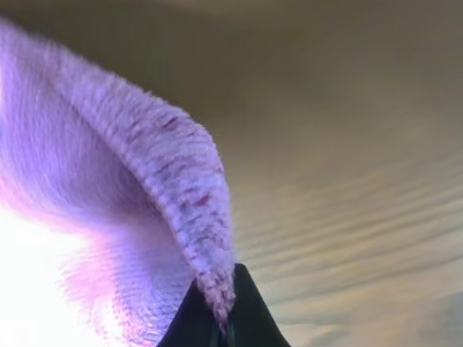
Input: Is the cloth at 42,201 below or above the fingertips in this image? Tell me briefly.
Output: In the image, the cloth at 42,201 is above the fingertips.
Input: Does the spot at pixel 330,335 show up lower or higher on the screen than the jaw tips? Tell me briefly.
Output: The spot at pixel 330,335 is lower in the photo.
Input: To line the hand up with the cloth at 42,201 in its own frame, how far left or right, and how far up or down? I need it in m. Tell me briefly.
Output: You'd move 0.081 m to the left and 0.020 m down.
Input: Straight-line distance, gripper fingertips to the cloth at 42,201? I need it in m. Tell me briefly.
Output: Distance is 0.113 m.
